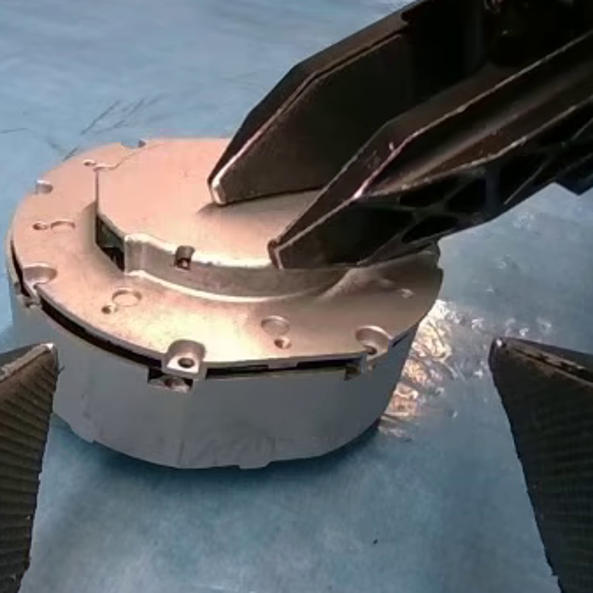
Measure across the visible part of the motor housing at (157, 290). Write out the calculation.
Real span: about 8.6 cm
Edge pixels: (12, 218), (387, 405)
Span in the image = sqrt((387 - 12)^2 + (405 - 218)^2) = 419 px
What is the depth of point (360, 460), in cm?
14.8
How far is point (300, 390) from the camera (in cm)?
12.4
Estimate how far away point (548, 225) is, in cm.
24.7
